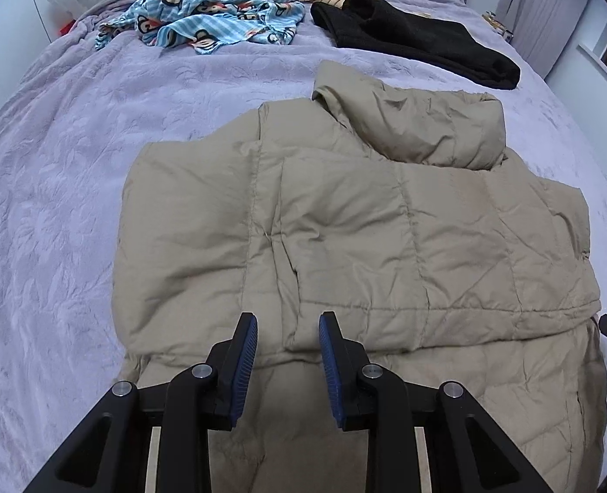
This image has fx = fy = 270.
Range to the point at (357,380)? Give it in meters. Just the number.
0.076

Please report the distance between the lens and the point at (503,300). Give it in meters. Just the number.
0.166

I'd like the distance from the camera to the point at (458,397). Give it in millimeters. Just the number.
63

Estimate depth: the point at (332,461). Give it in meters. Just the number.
0.127

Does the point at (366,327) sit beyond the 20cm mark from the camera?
no

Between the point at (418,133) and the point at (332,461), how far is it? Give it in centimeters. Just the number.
27.3

